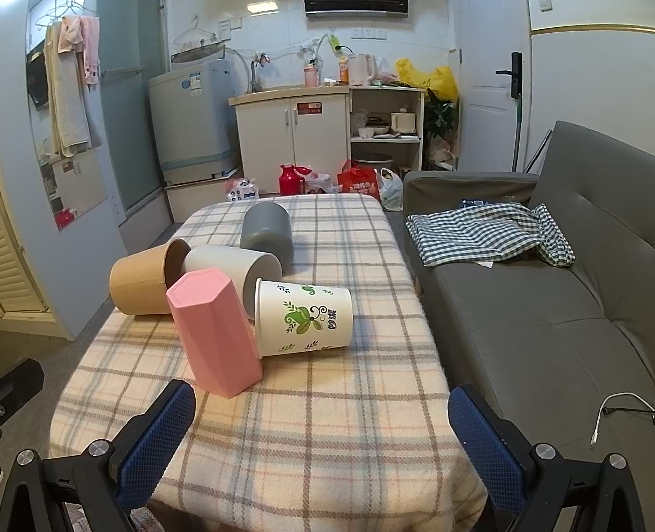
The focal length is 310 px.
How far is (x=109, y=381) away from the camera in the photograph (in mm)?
238

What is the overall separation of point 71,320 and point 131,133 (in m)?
1.147

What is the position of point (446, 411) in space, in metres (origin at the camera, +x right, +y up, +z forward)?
(0.095, -0.113, 0.208)

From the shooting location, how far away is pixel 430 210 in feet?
3.456

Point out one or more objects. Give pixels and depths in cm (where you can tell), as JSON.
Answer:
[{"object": "leaf-printed paper cup", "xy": [306, 318], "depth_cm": 24.2}, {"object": "white cup", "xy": [232, 266]}, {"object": "checked cloth", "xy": [487, 234], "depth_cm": 82.0}, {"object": "pink faceted cup", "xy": [217, 333], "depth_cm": 20.5}, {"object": "plaid-covered table", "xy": [323, 439], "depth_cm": 19.7}, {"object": "grey sofa", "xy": [596, 286]}]

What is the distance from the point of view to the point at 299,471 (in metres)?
0.175

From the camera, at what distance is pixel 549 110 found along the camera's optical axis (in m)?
0.889

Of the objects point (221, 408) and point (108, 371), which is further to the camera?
point (108, 371)

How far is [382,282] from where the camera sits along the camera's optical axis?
1.197ft

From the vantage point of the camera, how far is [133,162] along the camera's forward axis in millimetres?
1517

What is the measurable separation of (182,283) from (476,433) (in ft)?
0.704

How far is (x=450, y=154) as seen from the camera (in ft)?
6.559

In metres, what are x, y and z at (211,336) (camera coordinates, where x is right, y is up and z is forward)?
(-0.083, -0.049, 0.204)

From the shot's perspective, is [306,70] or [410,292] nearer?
[410,292]

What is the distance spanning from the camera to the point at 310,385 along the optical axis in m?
0.242

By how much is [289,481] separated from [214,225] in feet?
1.575

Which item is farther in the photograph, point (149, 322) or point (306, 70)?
point (306, 70)

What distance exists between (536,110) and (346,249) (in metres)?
1.241
